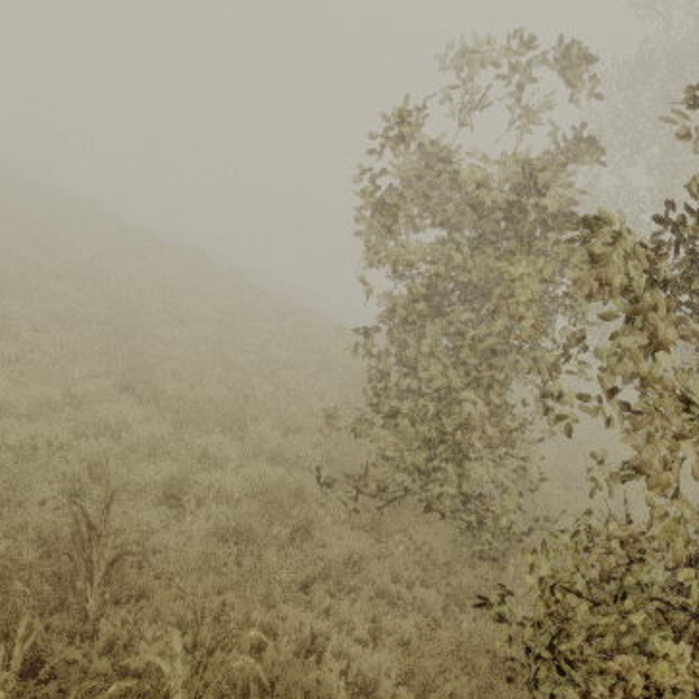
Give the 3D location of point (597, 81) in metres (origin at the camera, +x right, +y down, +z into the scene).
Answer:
(2.63, -2.76, 6.49)

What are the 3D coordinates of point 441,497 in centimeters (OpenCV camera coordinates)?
(104, 166, 660)

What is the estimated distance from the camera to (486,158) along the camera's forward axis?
18.4ft

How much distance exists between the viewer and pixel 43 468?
7.41 m

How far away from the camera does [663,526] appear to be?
2.18 meters

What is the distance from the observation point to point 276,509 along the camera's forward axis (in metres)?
7.74

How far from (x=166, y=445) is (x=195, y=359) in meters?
3.28

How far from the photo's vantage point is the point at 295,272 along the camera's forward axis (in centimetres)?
2723

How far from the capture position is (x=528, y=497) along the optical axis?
31.4 feet

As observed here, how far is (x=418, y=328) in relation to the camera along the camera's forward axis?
23.8 feet

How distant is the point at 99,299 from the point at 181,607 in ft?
33.7

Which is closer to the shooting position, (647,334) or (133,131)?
(647,334)

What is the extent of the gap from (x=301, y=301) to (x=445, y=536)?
1444cm

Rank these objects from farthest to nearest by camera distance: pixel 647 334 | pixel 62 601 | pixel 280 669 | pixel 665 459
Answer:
pixel 62 601 → pixel 280 669 → pixel 647 334 → pixel 665 459

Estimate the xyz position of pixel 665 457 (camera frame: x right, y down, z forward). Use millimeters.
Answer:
(1373, 465, 2456)

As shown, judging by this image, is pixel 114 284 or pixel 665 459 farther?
pixel 114 284

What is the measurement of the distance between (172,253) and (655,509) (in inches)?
788

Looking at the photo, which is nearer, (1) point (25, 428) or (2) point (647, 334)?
(2) point (647, 334)

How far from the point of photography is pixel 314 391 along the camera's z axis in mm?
12072

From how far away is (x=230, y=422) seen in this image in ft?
33.7

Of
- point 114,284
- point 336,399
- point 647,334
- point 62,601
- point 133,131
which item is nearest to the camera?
point 647,334
